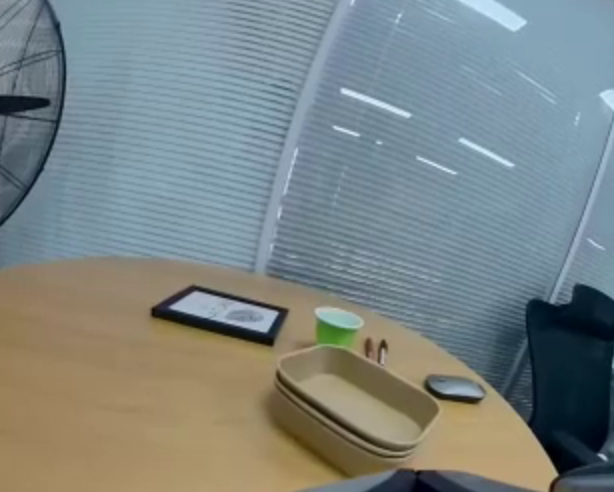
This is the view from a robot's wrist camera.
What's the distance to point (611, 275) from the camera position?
I'd say 870 mm.

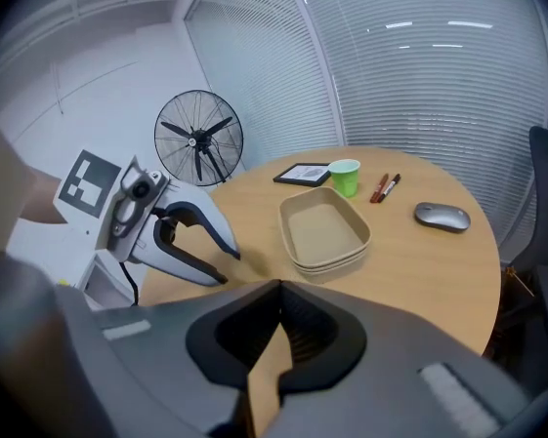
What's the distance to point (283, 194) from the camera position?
I'd say 451 mm.

